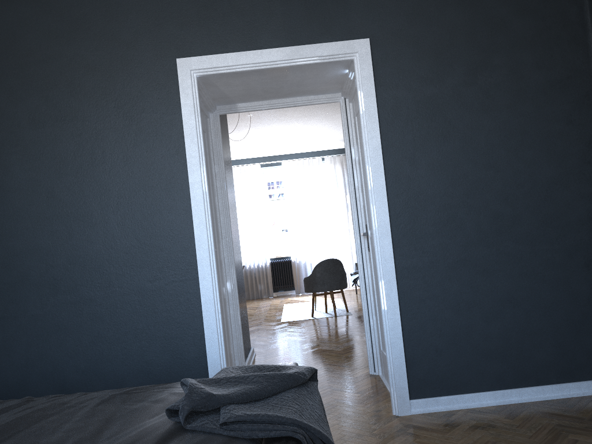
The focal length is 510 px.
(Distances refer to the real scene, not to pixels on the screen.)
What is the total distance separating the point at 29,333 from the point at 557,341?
10.4 ft

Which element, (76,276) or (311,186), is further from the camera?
(311,186)

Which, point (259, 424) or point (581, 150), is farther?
point (581, 150)

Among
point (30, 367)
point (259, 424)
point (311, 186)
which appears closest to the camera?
point (259, 424)

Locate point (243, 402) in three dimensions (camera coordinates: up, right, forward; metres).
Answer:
(-0.54, -0.16, 1.61)

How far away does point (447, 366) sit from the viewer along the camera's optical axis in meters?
3.09

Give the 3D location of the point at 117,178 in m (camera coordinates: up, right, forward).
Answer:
(0.31, -1.08, 3.11)

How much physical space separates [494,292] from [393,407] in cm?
92

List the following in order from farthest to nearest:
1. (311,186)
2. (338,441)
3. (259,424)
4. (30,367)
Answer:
(311,186) > (30,367) > (338,441) > (259,424)

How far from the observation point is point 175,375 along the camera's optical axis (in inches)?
122

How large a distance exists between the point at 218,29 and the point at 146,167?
948 mm

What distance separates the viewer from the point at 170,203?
3109 millimetres

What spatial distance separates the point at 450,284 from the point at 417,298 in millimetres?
215

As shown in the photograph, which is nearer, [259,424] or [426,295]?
[259,424]

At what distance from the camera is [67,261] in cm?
310

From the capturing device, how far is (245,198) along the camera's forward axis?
10616 millimetres

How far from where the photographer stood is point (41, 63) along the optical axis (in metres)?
3.13

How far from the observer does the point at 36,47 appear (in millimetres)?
3128

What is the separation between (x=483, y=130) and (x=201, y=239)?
183cm

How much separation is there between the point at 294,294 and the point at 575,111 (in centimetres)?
801

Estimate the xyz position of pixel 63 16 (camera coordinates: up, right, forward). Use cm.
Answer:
(131, -142, 313)

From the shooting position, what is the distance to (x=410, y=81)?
313cm

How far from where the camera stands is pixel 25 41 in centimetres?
313
